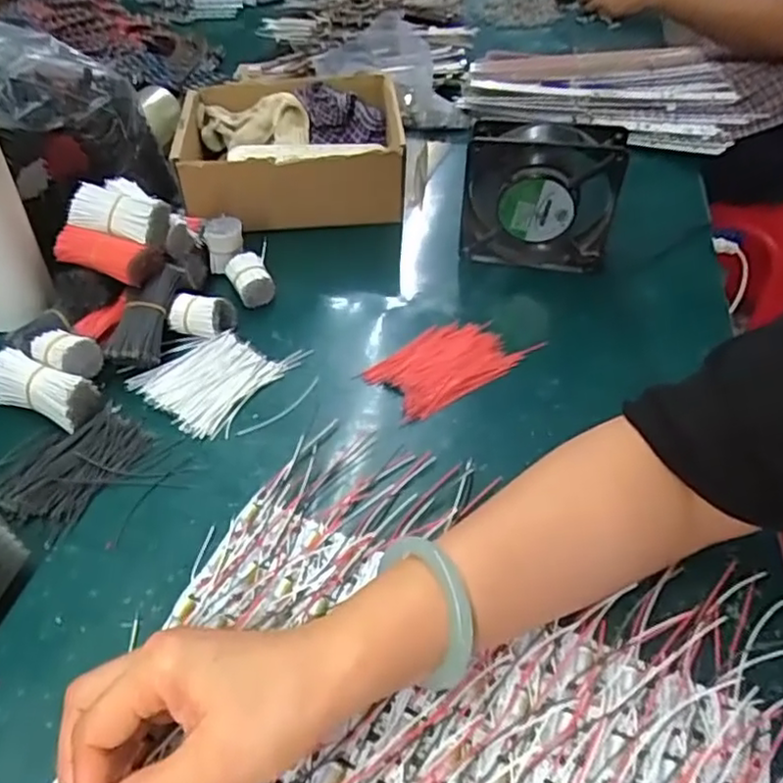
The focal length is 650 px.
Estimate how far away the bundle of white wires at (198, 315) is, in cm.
53.3
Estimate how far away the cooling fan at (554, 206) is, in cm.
54.3
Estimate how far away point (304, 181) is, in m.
0.631
